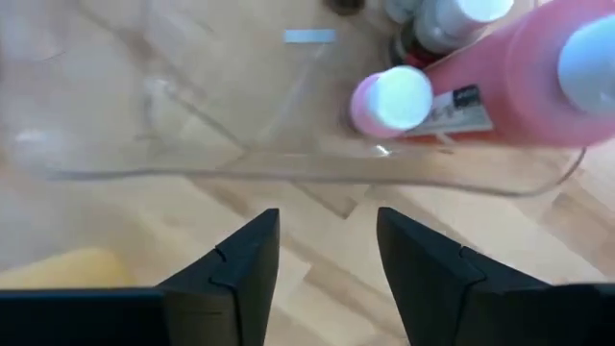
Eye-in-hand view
Operator: How big is the sideways gap from the hand to the pink bottle at (528, 91), and which way?
Robot: 6.0 cm to the right, roughly.
Operator: Guess how far the pink bottle at (528, 91) is from the lens.
Robot: Close to 9.7 cm.
Operator: How far is the pink bottle at (528, 91) from the tool's pointing line, up or down, in the wrist camera image?
Robot: 4.5 cm up.
